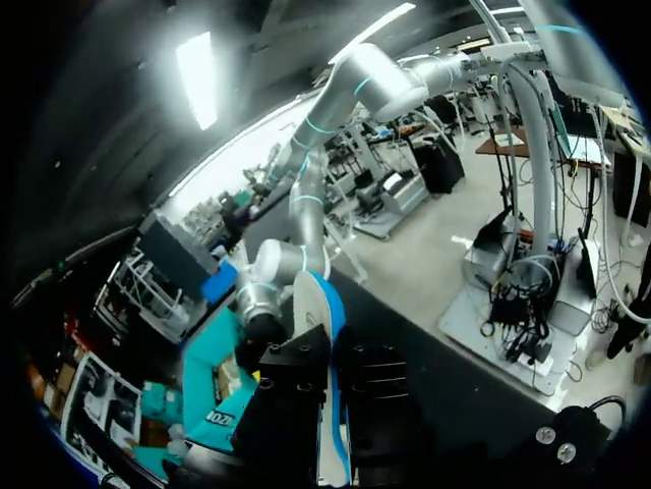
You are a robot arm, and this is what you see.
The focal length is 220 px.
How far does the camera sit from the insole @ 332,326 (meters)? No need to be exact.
0.10 m
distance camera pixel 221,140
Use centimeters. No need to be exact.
437 cm
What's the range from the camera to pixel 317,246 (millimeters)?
506 mm
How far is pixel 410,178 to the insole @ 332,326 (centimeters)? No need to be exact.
215 cm
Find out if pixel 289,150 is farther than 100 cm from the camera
No
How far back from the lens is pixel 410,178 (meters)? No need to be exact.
1.96 m
